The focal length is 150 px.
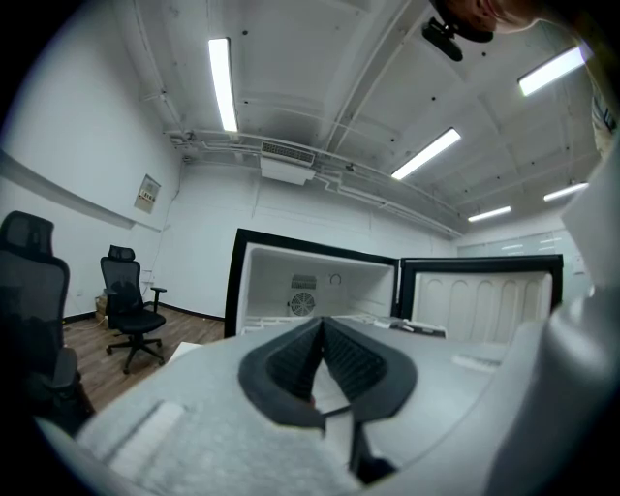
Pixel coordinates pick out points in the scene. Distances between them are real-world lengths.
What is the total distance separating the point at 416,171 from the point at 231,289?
13.420 feet

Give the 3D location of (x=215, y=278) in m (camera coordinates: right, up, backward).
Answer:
(-1.938, -0.630, -2.523)

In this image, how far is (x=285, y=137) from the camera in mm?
2370

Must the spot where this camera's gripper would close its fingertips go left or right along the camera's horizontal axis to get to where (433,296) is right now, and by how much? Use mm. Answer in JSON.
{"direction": "right", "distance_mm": 282}

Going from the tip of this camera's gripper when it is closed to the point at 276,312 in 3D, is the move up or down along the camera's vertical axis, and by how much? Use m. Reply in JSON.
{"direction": "down", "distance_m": 0.162}

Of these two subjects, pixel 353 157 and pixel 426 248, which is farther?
pixel 426 248

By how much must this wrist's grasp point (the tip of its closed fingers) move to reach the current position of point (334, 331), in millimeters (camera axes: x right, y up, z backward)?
(6, -6, 18)

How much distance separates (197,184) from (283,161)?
1988mm

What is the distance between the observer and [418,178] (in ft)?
9.96

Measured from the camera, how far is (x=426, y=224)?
377.5 cm

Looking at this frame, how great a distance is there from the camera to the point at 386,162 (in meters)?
2.81

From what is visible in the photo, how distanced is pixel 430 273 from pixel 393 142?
122.16 inches

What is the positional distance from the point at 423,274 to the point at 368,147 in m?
3.14

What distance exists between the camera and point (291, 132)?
2248mm

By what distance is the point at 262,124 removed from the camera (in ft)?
6.82

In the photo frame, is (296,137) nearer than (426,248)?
Yes

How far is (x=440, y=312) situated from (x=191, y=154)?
4.20 m

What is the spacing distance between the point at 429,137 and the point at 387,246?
2.61 meters

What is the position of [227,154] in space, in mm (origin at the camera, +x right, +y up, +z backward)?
(-1907, 2024, -2616)

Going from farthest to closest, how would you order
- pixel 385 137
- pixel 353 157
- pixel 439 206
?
pixel 439 206 > pixel 353 157 > pixel 385 137

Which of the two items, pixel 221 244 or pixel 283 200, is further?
pixel 283 200

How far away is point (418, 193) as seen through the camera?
11.133ft

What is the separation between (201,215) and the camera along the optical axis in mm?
2509

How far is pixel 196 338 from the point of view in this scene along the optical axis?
65.86 inches

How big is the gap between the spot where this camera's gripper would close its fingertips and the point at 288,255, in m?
0.21

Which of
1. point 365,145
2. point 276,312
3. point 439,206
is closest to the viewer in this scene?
point 276,312

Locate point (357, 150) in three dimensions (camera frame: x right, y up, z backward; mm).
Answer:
(910, 1999, -2654)
